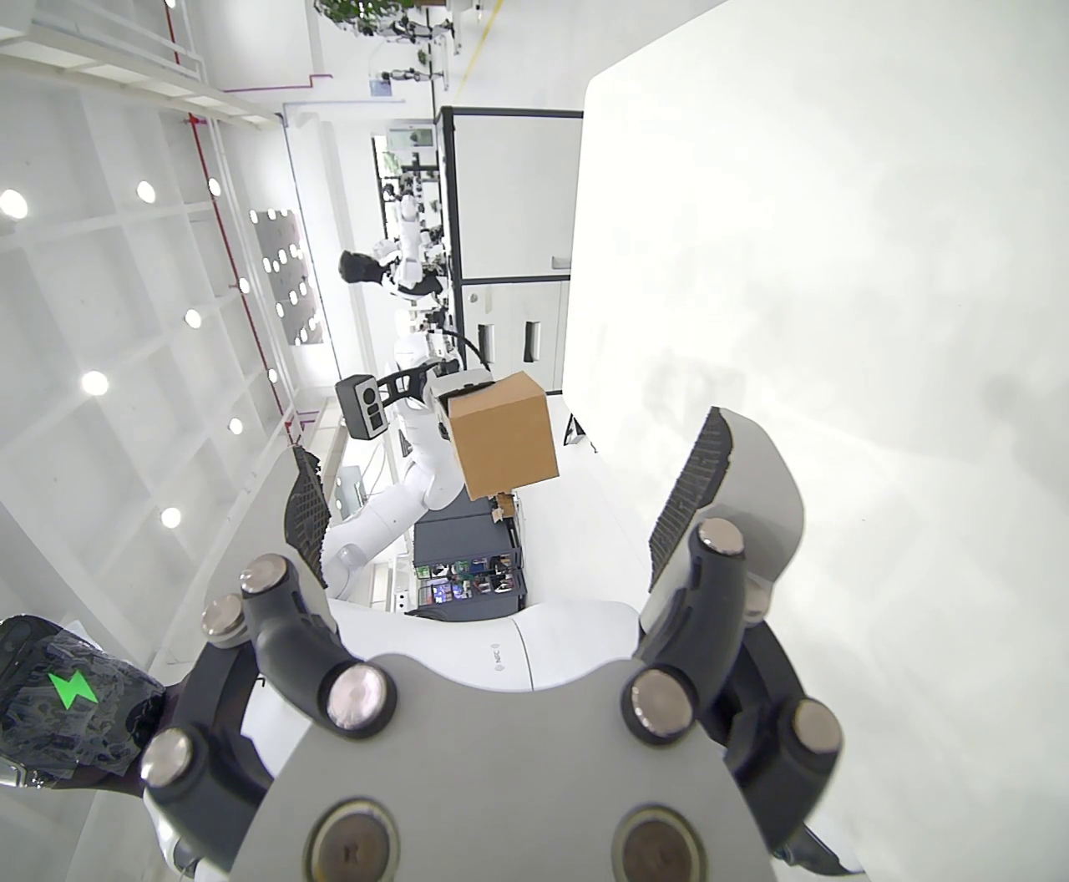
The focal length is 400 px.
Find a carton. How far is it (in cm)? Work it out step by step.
Pixel: (505, 434)
Endpoints: (456, 451), (550, 420)
Span in the image = sqrt((550 - 456)^2 + (451 - 420)^2) = 99 px
True span: about 8.3 cm
Distance from the camera = focal length * true span / span in the image = 400 * 8.3 / 99 = 33.5 cm
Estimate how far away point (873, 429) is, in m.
0.258
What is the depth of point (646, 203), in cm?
50.4
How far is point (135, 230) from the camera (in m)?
4.254
